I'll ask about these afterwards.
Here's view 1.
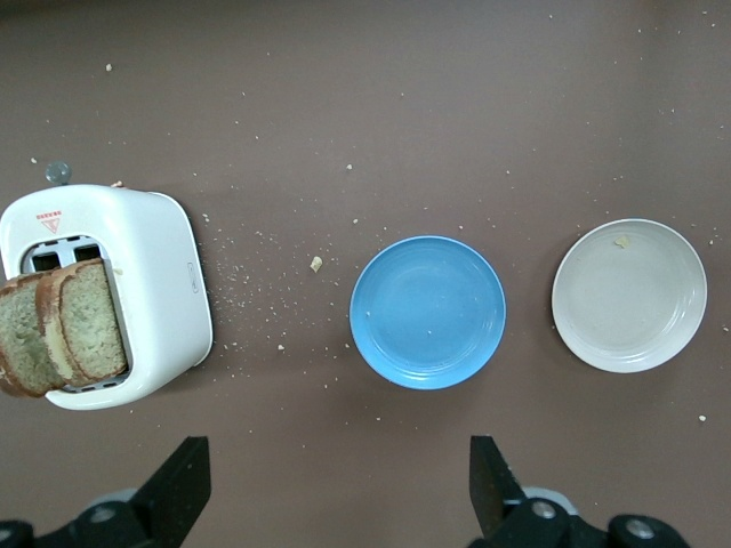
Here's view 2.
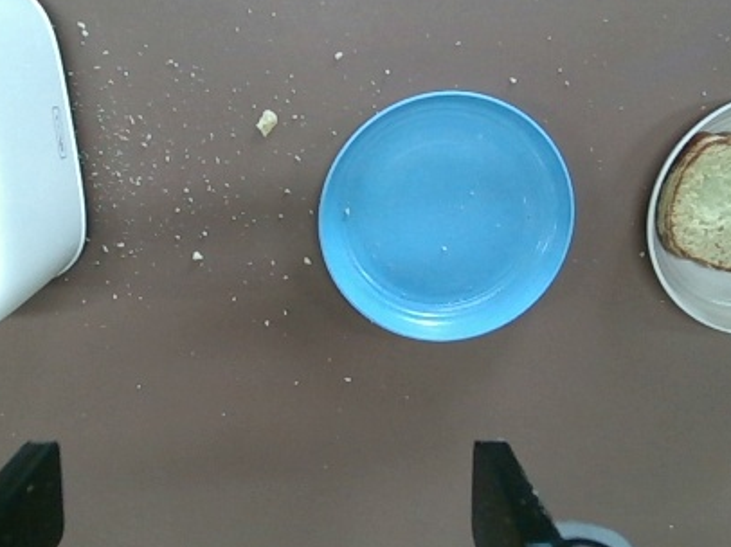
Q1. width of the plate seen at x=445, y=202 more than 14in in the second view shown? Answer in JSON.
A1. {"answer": false}

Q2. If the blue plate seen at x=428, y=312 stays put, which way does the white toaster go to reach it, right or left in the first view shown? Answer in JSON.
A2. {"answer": "right"}

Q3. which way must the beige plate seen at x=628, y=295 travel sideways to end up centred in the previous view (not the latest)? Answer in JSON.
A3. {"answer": "left"}

